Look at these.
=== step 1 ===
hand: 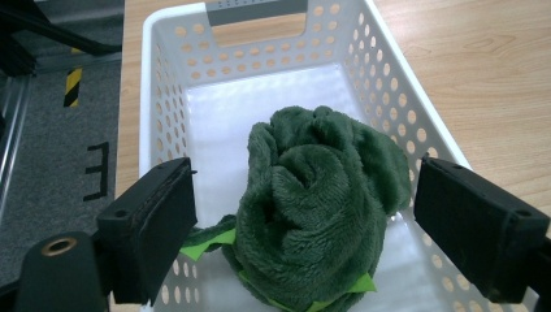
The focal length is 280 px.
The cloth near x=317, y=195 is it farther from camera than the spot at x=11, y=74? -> No
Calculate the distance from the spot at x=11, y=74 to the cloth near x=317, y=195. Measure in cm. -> 140.3 cm
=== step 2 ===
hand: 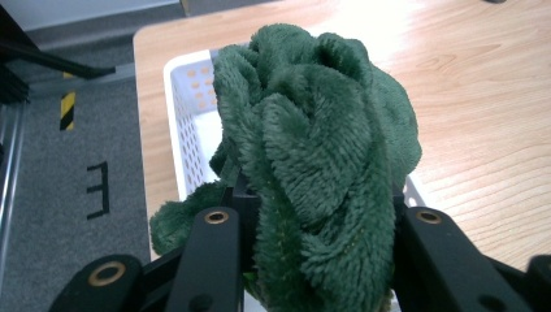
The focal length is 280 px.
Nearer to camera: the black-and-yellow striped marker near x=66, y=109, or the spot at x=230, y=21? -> The spot at x=230, y=21
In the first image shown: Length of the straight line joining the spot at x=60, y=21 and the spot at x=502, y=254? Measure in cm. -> 160.8 cm
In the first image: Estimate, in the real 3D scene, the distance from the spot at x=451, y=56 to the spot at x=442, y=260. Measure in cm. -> 21.5 cm
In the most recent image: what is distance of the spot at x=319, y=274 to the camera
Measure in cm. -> 6.7 cm
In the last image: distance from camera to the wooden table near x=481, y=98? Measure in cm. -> 34.1 cm
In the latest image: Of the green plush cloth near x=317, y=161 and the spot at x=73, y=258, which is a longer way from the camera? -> The spot at x=73, y=258
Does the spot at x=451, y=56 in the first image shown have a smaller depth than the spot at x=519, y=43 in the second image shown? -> Yes
